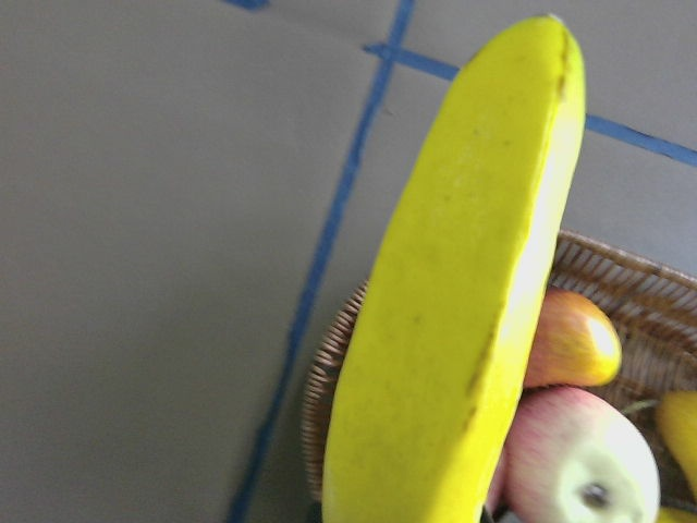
### Please report the distance between the lens and point <216, 238>.
325 mm.

### Measure the straight-line distance from point <216, 238> to point <509, 236>.
247 mm.

### Point <63, 338> — depth?
322 mm.

### Depth of point <637, 332> from the viewer?
312 mm.

### Along the viewing direction, how far away is point <112, 475>?
319 mm.

### Can you estimate how far point <637, 332> is from point <112, 475>?
342 mm.

### point <509, 236> or point <645, 487> nearer to camera
Point <509, 236>.

